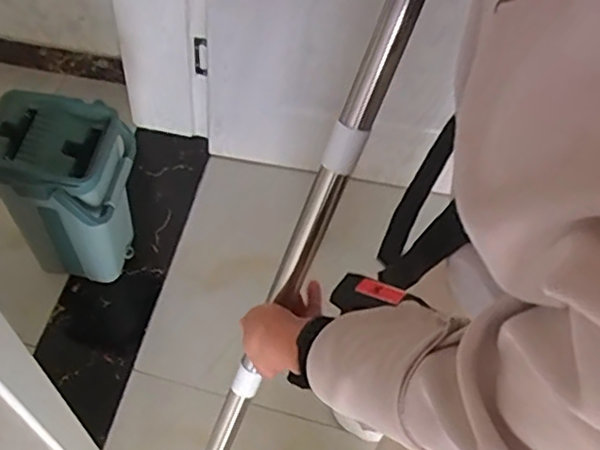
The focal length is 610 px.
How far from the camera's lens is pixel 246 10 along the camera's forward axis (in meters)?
1.142

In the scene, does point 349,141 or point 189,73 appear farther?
point 189,73

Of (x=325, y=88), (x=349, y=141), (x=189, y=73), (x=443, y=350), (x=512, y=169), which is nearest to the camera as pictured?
(x=512, y=169)

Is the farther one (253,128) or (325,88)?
(253,128)

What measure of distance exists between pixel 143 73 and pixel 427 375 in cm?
118.2

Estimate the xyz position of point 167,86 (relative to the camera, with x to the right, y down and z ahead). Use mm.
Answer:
(-302, -313, 1379)

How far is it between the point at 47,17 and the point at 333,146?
1282 millimetres

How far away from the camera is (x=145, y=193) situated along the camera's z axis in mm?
1401

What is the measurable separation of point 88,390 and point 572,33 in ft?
3.750

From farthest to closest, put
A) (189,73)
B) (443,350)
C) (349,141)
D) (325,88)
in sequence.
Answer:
(189,73), (325,88), (349,141), (443,350)

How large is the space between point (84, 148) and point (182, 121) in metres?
0.440

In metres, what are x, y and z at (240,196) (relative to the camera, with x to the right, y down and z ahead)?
(-0.140, -0.063, 1.399)

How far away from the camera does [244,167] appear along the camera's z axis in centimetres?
144.6

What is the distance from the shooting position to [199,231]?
1359 mm

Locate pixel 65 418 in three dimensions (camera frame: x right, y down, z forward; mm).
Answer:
(-448, 373, 1091)

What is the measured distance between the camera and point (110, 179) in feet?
3.493

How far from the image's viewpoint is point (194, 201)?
140.5cm

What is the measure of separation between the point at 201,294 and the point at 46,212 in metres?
0.354

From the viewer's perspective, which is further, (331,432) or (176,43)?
(176,43)

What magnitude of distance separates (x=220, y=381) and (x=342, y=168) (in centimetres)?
78.5

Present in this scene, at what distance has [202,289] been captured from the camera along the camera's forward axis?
1.248 meters

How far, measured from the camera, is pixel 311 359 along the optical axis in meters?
0.412

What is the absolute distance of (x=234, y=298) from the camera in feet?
4.034
